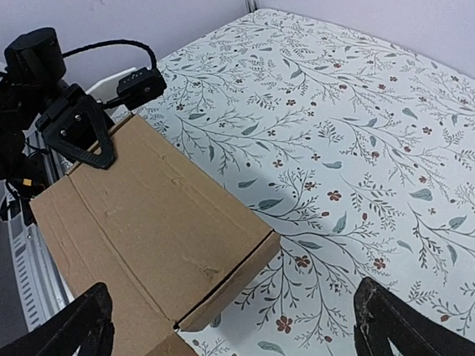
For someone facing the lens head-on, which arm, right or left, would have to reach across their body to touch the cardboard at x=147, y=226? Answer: Left.
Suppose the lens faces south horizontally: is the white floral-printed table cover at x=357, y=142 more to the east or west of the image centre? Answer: West.
